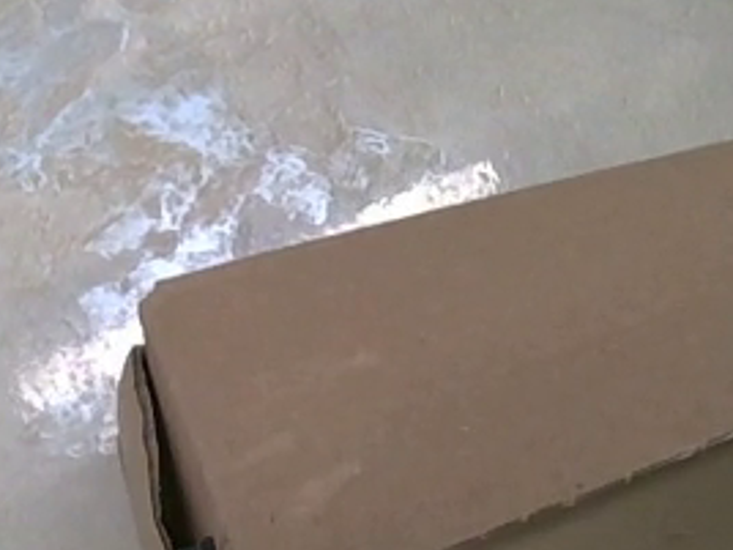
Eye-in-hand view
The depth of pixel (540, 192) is 6.6 inches.
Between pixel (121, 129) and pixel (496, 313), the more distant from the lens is pixel (121, 129).
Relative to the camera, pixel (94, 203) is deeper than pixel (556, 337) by 4.5 inches.
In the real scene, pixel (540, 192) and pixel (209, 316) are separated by 2.2 inches, point to point.
